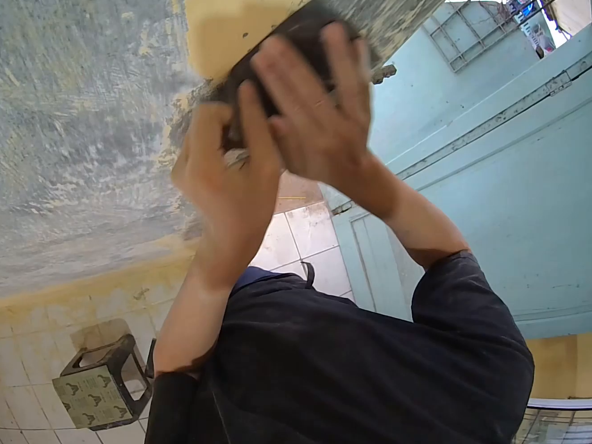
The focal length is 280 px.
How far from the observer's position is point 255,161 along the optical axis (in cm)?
20.0

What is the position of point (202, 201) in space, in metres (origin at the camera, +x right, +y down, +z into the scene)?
(-0.068, -0.015, 0.192)

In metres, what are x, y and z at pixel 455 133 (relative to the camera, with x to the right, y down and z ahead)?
(0.651, -0.349, 0.938)

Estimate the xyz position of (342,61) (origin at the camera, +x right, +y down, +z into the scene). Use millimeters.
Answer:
(37, -118, 178)

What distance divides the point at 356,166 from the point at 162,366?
33.4 cm

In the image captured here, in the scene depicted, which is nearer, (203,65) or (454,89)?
(203,65)

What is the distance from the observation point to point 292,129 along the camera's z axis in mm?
214

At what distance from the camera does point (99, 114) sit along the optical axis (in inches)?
6.12

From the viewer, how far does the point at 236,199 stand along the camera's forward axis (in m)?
0.198

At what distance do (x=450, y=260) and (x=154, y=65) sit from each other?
0.407 meters

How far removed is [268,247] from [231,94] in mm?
1431

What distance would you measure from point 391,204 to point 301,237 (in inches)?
54.17

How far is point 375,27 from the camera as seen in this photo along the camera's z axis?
175 millimetres

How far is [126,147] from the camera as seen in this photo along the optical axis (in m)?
0.216

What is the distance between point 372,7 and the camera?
0.492 feet

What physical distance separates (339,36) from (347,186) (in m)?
0.159

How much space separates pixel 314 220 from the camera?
1744mm

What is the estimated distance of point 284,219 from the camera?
5.416 feet

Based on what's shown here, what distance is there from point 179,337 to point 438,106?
129.7cm
